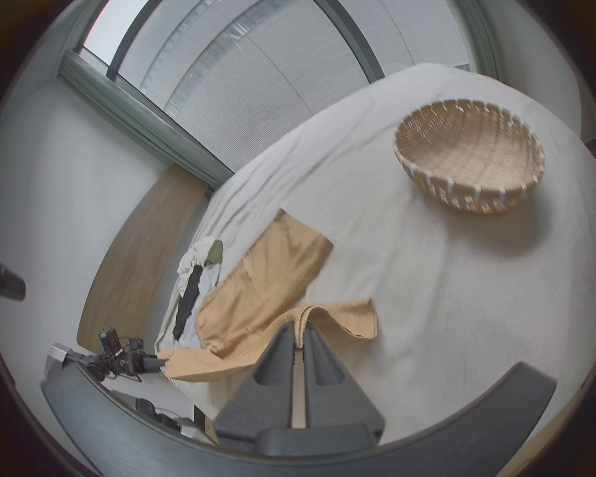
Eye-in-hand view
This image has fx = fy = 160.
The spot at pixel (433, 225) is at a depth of 21.4 cm.
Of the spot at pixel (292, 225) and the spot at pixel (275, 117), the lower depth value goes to the spot at pixel (292, 225).
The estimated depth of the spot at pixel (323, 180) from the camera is 46.0 cm.
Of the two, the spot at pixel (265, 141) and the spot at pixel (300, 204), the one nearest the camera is the spot at pixel (300, 204).
